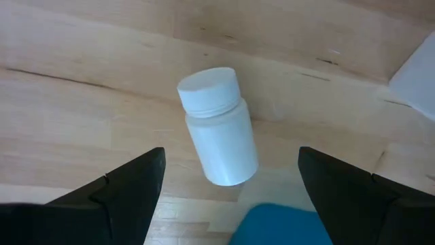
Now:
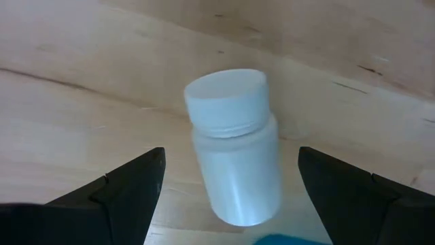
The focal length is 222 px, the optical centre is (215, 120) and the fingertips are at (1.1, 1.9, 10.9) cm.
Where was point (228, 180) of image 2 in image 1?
[212, 150]
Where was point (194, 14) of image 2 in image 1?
[183, 29]
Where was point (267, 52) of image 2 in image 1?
[242, 52]
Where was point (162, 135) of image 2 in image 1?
[165, 120]
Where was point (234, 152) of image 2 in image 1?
[215, 128]
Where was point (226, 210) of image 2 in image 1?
[214, 173]
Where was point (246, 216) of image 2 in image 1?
[230, 178]
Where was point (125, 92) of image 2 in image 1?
[137, 89]
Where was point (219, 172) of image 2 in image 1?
[206, 144]
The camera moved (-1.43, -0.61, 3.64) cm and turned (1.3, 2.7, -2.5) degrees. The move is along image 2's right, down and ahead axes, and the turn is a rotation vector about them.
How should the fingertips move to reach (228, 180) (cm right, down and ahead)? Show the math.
Match in image 1: (212, 150)
Lens distortion: small
Corrected for the turn = (212, 150) rotated by (-1.3, -2.7, 2.5) degrees = (200, 155)
Shift in x = 200 - 228 = -28 px
Pixels from centre = 200 - 215 = -15 px
Depth = (focal length · move right - pixels from centre · move ahead) / shift = (222 · (-1.43) - (-15) · 3.64) / (-28) = (-317.46 - (-54.6)) / (-28) = -262.86 / (-28) = 9.4 cm
Right of the camera = (x - centre x) · depth / focal length = (228 - 215) · 9.4 / 222 = 0.6 cm
Down from the camera = (y - centre y) · depth / focal length = (180 - 120) · 9.4 / 222 = 2.5 cm
From the fingertips = (right, down, depth) - fingertips = (0.6, 2.5, 9.4) - (1.1, 1.9, 10.9) = (-0.5, 0.6, -1.5) cm
If I closed now, would that point be between the fingertips? yes
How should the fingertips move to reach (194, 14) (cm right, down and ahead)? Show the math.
Match in image 1: (183, 29)
Lens distortion: small
Corrected for the turn = (183, 29) rotated by (-1.3, -2.7, 2.5) degrees = (176, 33)
Shift in y = 33 - 14 = 19 px
Pixels from centre = 33 - 120 = -87 px
Depth = (focal length · move down - pixels from centre · move ahead) / shift = (222 · (-0.61) - (-87) · 3.64) / 19 = (-135.42 - (-316.68)) / 19 = 181.26 / 19 = 9.5 cm
Right of the camera = (x - centre x) · depth / focal length = (194 - 215) · 9.5 / 222 = -0.9 cm
Down from the camera = (y - centre y) · depth / focal length = (14 - 120) · 9.5 / 222 = -4.5 cm
From the fingertips = (right, down, depth) - fingertips = (-0.9, -4.5, 9.5) - (1.1, 1.9, 10.9) = (-2.0, -6.4, -1.4) cm
If I closed now, would that point be between the fingertips? no
